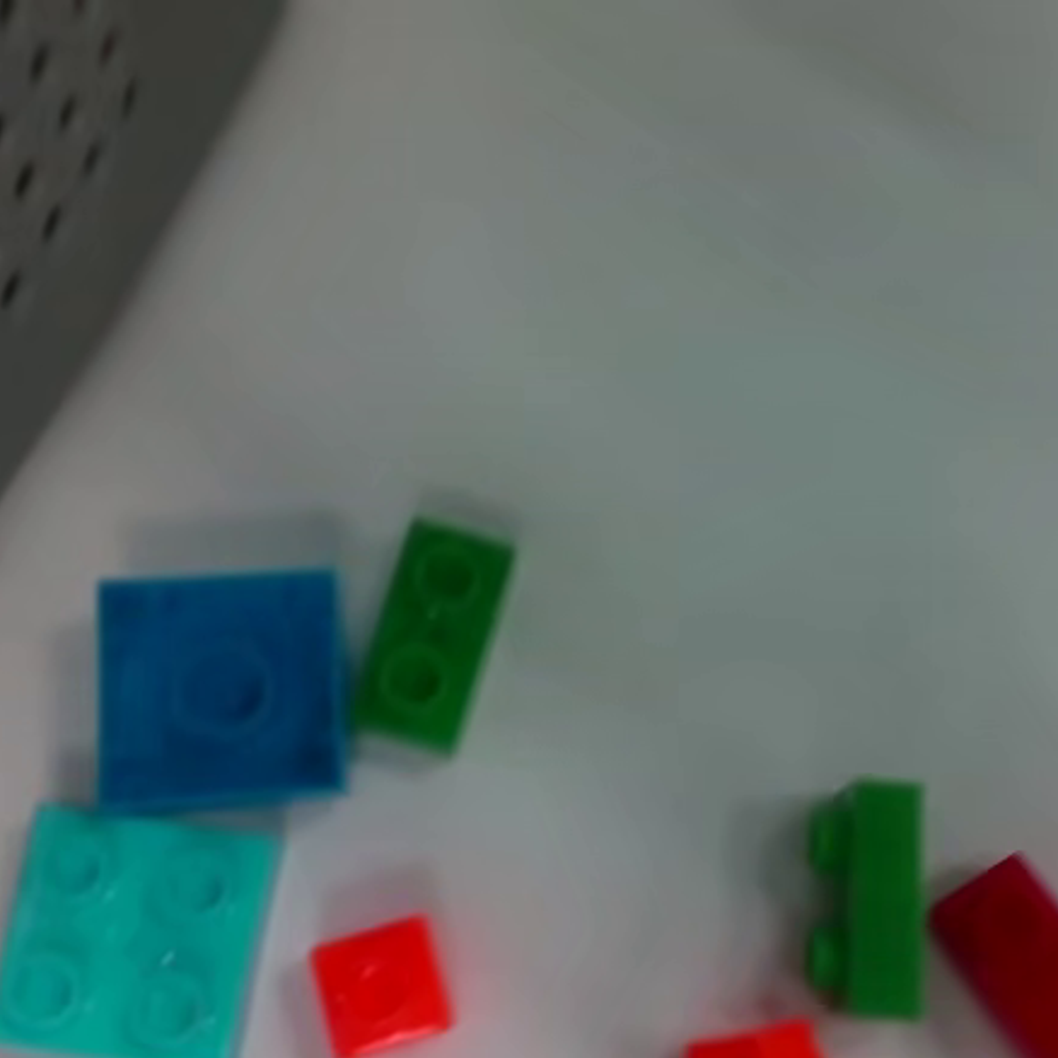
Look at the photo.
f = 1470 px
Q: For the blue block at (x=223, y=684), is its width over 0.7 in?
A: Yes.
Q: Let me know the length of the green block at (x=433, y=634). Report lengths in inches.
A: Around 1.2 in long.
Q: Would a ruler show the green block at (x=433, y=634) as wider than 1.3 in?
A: No.
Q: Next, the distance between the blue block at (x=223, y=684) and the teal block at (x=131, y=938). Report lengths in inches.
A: About 1.4 in apart.
